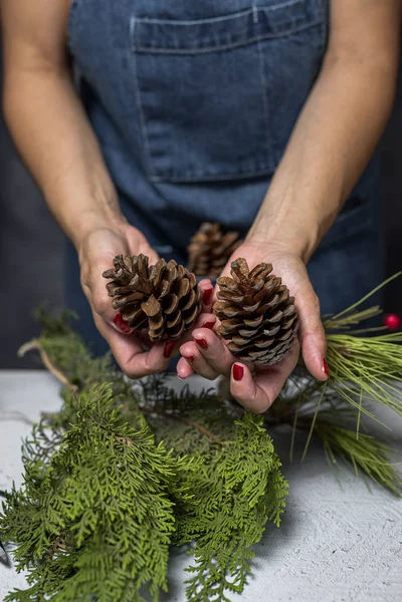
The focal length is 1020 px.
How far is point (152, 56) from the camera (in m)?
0.894
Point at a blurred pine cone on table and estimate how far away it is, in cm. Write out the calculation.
Pixel: (211, 250)
Edge pixels: (194, 273), (226, 232)
Apparent size = √((226 − 194)² + (273 − 232)²) = 52 px
Actual size ≈ 4.7 cm
Depth = focal length × actual size / apparent size = 1020 × 4.7 / 52 = 92.2 cm
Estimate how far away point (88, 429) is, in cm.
67.3
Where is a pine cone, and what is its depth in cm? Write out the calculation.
Pixel: (255, 313)
Edge pixels: (239, 259), (271, 363)
Apparent size = √((271 − 239)² + (363 − 259)²) = 109 px
Actual size ≈ 7.3 cm
Depth = focal length × actual size / apparent size = 1020 × 7.3 / 109 = 68.3 cm
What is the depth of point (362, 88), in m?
0.830
